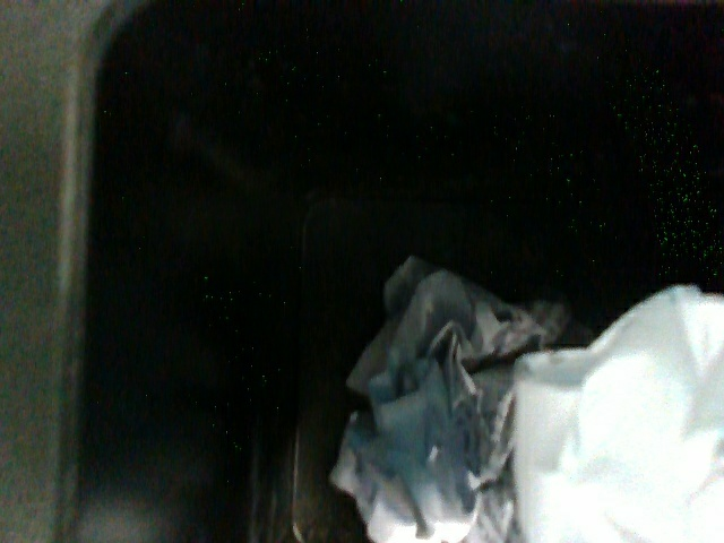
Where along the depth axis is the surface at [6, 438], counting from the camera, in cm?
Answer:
18.3 cm
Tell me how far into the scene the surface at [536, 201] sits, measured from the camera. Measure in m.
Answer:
0.175 m
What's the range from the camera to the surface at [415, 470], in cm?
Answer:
12.5 cm
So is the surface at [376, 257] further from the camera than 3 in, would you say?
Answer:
Yes
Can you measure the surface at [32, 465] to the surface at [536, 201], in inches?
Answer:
5.8 in
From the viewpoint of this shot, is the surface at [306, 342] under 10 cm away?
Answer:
No
